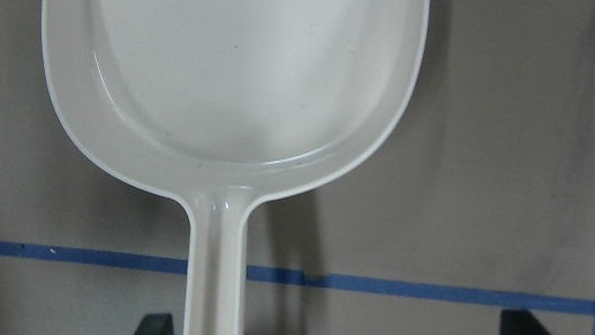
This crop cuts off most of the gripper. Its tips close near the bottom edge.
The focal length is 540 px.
Exercise: find the lateral displacement from the fingertips to the handle. Give it in cm. Use signs: + is right.
Answer: -5.4
For this image, determine the depth of the handle. Give it in cm.
Answer: 28.4
